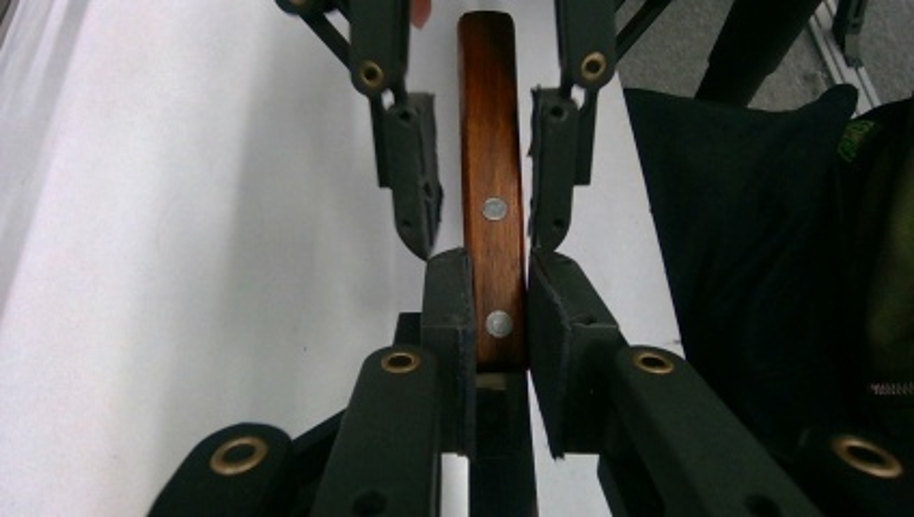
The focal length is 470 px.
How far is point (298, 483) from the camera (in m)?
0.059
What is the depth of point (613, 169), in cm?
18.6
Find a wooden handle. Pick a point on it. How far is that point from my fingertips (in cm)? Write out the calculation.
Where the fingertips would meet: pixel (497, 289), depth ≈ 11.4 cm
Wooden handle: pixel (492, 210), depth ≈ 9.8 cm
Forward = object depth - fingertip depth = 9.8 - 11.4 = -1.6 cm
Right of the fingertips ≈ -0.2 cm
Down from the fingertips ≈ -1.8 cm
Total distance = √(forward² + right² + down²) = √((-1.6)² + (-0.2)² + (-1.8)²) = 2.4 cm
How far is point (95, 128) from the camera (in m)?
0.188
